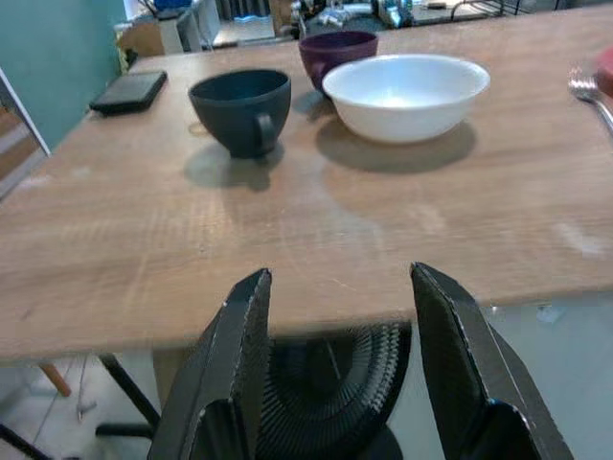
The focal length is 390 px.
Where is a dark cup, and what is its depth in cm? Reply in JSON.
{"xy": [245, 133], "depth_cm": 34.6}
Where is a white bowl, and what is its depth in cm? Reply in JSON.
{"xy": [403, 98], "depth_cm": 43.2}
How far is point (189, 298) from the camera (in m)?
0.250
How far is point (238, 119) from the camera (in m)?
0.333
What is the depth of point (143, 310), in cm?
24.6
